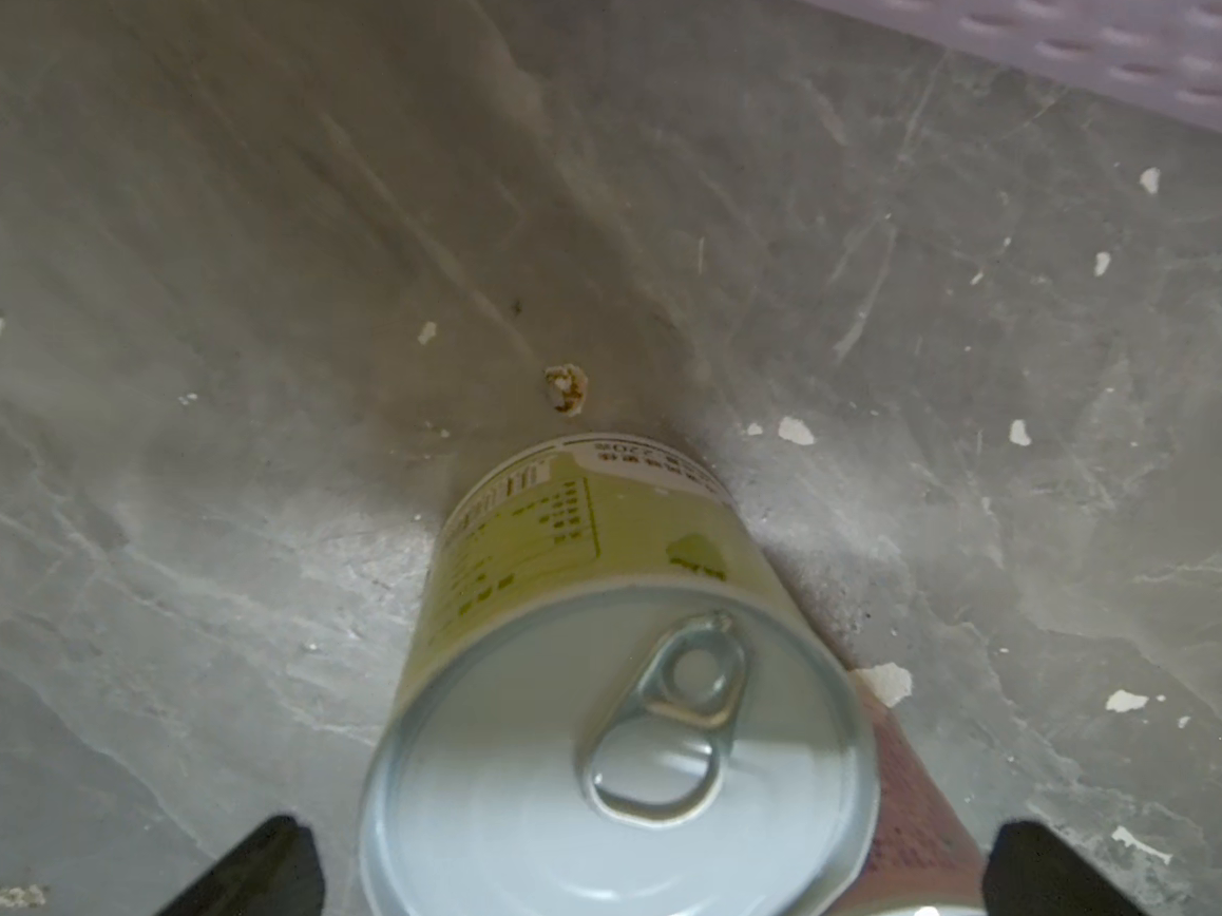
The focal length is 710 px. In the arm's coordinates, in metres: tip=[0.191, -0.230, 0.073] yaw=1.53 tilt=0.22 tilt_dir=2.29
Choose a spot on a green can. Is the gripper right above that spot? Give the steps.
Green can: at (608, 710)
Going straight down, the gripper lands at: (632, 809)
Error right in the image ≈ -0.003 m
Error up in the image ≈ 0.016 m
Image right, in the arm's axes = (cos(yaw), sin(yaw)) = (cos(1.53), sin(1.53)) = (0.041, 0.999)
Image up, in the arm's axes = (-sin(yaw), cos(yaw)) = (-0.999, 0.041)
Move = error right × image right + error up × image up = -0.003 × (0.041, 0.999) + 0.016 × (-0.999, 0.041) = (-0.016, -0.002) m
Target = tip + move = (0.191, -0.230) + (-0.016, -0.002) = (0.175, -0.232) m
Distance to move = √((-0.016)² + (-0.002)²) = 0.016 m
Lined up (within 0.02 m)? 0.016 < 0.02, so yes
